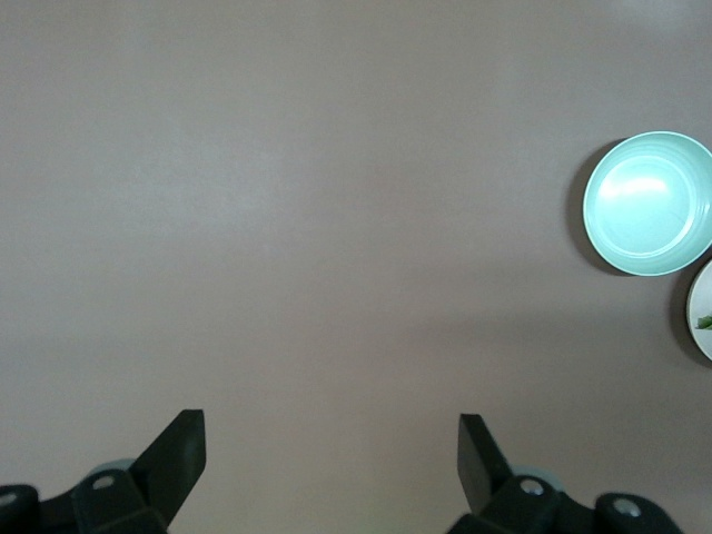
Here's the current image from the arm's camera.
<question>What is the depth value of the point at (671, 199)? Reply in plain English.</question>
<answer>Estimated at 606 mm.</answer>
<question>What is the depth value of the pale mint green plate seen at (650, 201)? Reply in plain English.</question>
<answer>Estimated at 607 mm.</answer>
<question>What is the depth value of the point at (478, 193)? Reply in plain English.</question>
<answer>Estimated at 615 mm.</answer>
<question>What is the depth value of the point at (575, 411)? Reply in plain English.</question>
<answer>Estimated at 651 mm.</answer>
